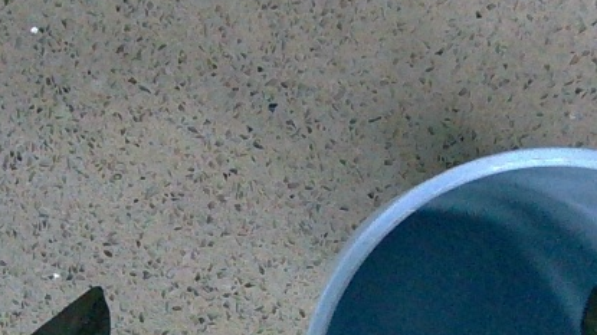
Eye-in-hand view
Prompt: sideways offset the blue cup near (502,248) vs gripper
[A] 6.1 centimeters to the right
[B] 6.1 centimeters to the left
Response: A

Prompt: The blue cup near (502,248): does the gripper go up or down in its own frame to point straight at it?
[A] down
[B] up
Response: A

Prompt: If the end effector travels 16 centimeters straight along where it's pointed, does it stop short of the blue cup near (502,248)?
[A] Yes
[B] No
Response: B

